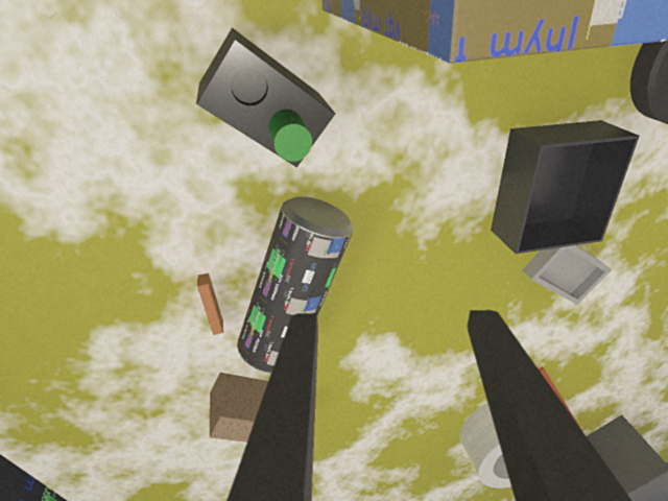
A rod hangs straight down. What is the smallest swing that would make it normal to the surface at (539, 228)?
approx. 88°
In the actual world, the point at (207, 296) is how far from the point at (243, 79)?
approx. 6.6 inches
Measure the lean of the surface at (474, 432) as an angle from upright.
approx. 0°
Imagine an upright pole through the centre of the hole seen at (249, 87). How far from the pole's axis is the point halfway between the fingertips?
approx. 0.9 inches
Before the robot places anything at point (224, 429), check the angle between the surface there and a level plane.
approx. 0°
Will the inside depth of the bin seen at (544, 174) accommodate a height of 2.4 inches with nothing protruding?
no
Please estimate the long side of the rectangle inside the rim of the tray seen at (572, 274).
approx. 2.5 inches
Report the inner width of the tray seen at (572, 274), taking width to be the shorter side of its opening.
approx. 1.4 inches
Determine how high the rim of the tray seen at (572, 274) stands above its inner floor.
approx. 0.4 inches
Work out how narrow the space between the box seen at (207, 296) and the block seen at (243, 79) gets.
approx. 4.7 inches
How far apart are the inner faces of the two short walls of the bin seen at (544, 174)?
approx. 3.3 inches
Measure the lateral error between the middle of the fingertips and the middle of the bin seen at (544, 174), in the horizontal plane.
approx. 9.0 inches
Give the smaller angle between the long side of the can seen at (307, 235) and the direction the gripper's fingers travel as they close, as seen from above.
approx. 68°
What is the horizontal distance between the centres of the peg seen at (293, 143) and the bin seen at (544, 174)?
approx. 9.0 inches
